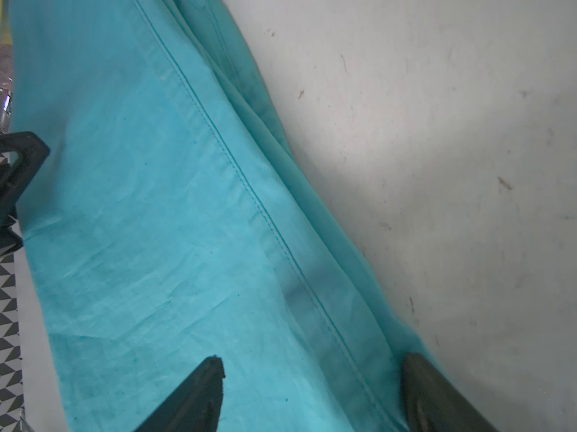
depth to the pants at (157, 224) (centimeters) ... 15.6
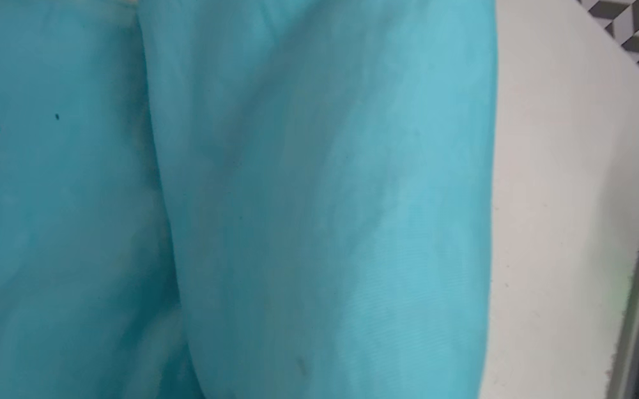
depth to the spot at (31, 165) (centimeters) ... 15.2
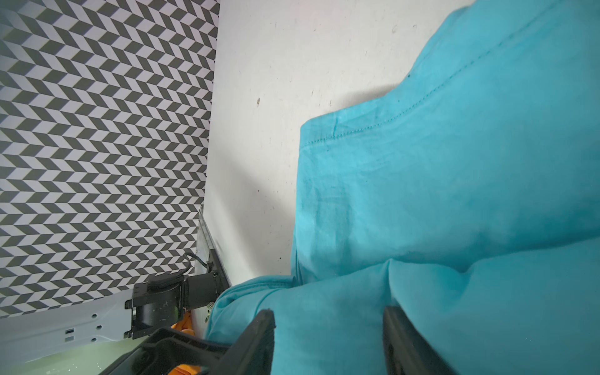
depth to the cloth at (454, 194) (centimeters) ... 9.5
